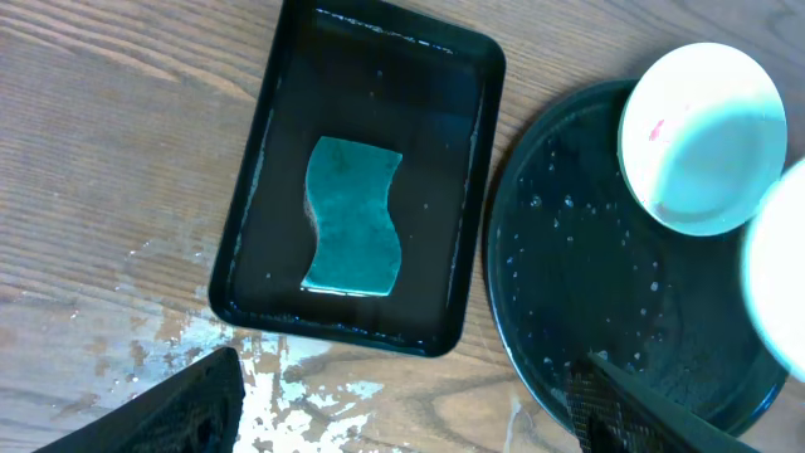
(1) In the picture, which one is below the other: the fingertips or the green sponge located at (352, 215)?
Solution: the fingertips
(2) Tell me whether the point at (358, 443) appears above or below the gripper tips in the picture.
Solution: below
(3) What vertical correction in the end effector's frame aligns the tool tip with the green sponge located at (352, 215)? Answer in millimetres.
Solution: 58 millimeters down
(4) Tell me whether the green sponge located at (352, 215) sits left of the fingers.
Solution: yes
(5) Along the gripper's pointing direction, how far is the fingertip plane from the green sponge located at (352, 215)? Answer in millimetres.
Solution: 215 millimeters
